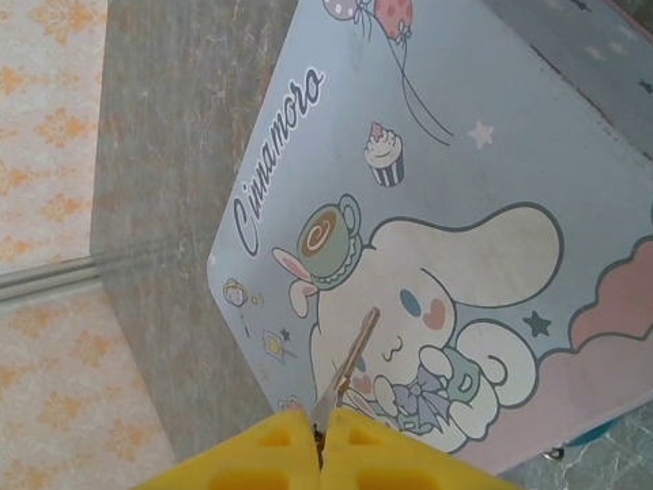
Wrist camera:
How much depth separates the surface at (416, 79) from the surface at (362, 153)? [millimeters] Approx. 20 millimeters
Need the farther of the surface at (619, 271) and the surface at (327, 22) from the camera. The surface at (327, 22)
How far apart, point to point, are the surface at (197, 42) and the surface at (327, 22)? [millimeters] Approx. 250 millimeters
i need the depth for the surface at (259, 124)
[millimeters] Approx. 179 millimeters
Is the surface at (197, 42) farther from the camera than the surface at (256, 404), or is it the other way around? The surface at (256, 404)
